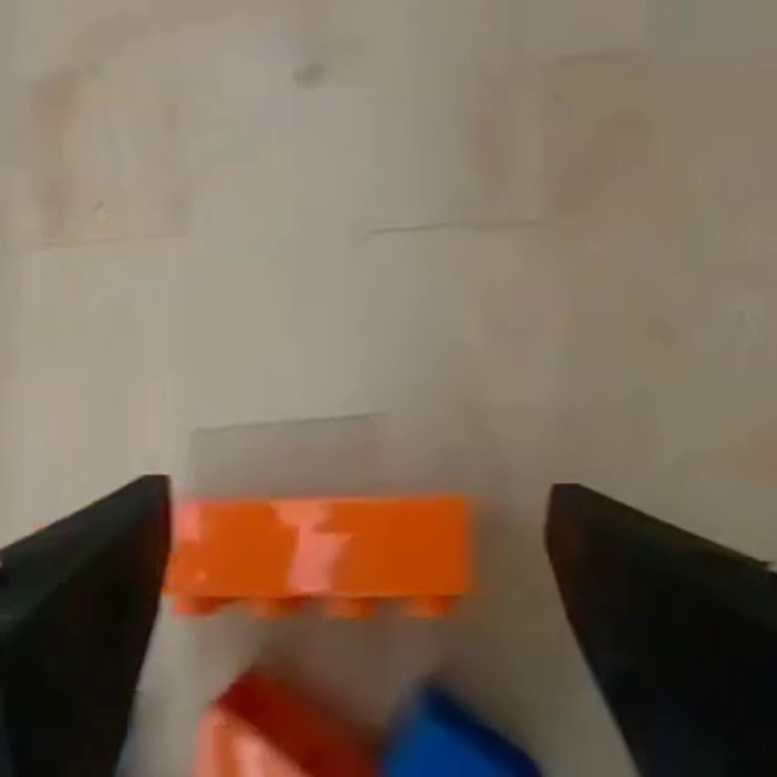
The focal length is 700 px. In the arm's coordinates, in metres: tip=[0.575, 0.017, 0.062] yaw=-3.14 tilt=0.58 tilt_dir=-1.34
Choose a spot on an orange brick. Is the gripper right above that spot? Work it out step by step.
Orange brick: pixel (318, 547)
Where the gripper would land: (379, 523)
Error right in the picture ≈ -0.012 m
Error up in the picture ≈ -0.005 m
Picture right, in the arm's axes = (cos(yaw), sin(yaw)) = (cos(-3.14), sin(-3.14)) = (-1.000, -0.002)
Picture up, in the arm's axes = (-sin(yaw), cos(yaw)) = (0.002, -1.000)
Move = error right · picture right + error up · picture up = -0.012 · (-1.000, -0.002) + (-0.005) · (0.002, -1.000) = (0.012, 0.005) m
Goal = tip + move = (0.575, 0.017) + (0.012, 0.005) = (0.587, 0.022) m
Distance to move = √(0.012² + 0.005²) = 0.013 m
Lined up (within 0.02 m)? 0.013 < 0.02, so yes
